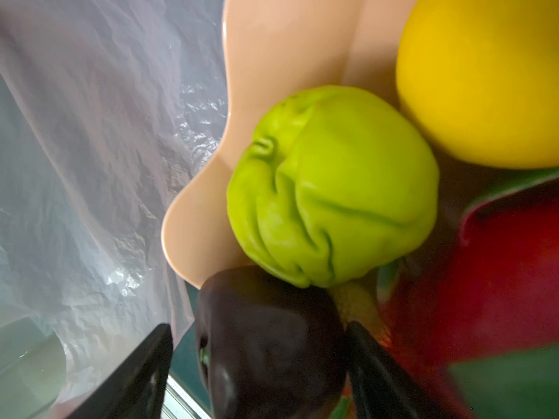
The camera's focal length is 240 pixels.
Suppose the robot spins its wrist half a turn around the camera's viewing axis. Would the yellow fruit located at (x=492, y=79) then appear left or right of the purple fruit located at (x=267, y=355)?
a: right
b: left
b

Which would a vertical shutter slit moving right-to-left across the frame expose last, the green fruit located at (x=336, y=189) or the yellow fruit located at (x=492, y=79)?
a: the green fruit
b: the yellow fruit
a

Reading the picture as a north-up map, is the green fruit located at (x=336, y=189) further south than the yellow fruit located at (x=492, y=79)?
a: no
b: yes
b

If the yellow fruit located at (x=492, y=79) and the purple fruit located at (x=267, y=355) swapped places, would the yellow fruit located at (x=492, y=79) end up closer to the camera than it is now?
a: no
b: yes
a

